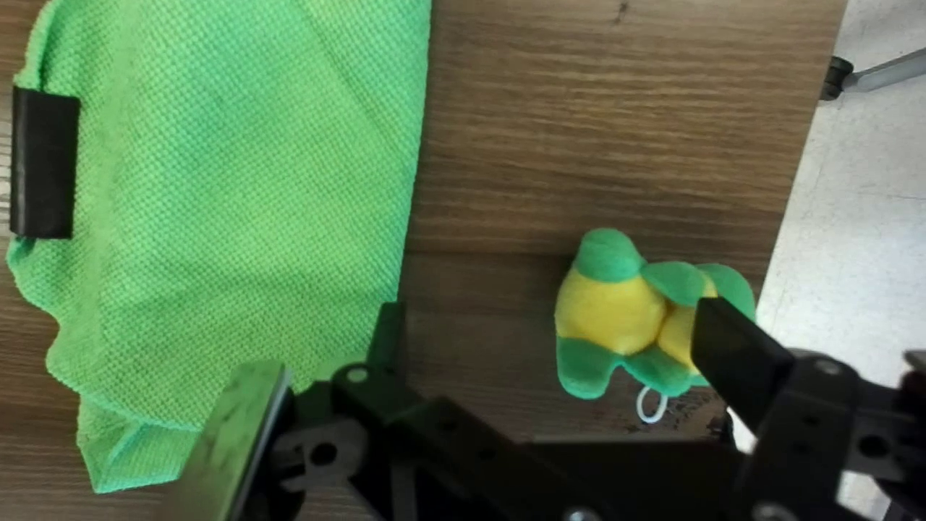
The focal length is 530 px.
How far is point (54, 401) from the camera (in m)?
0.212
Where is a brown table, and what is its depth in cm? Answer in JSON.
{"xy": [600, 145], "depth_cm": 18.0}
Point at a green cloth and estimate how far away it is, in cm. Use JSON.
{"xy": [238, 202], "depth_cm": 17.1}
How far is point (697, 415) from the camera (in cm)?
21.3
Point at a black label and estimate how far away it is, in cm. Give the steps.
Location: (43, 162)
Edges: (39, 238), (46, 93)
Size in the image = √((46 - 39)² + (238 - 93)²) = 145 px
Physical size ≈ 4.9 cm
Depth = focal length · physical size / size in the image = 530 · 4.9 / 145 = 17.9 cm
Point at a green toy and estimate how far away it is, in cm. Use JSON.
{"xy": [637, 318], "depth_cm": 16.2}
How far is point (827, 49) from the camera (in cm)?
17.0
